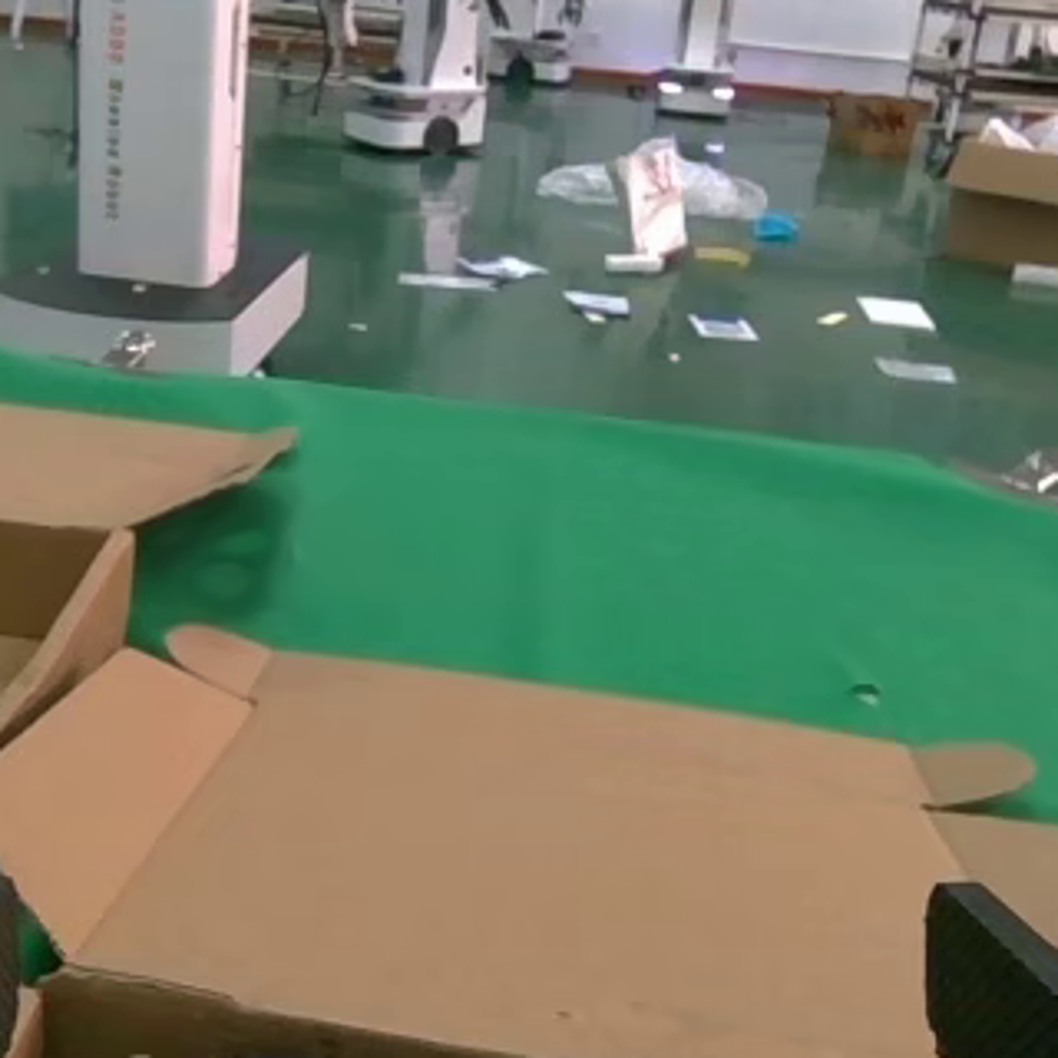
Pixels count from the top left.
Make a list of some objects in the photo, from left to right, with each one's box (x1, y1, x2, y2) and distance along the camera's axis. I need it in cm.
white plastic bag: [536, 162, 767, 222], 498.1 cm
brown cardboard box: [830, 93, 929, 159], 651.3 cm

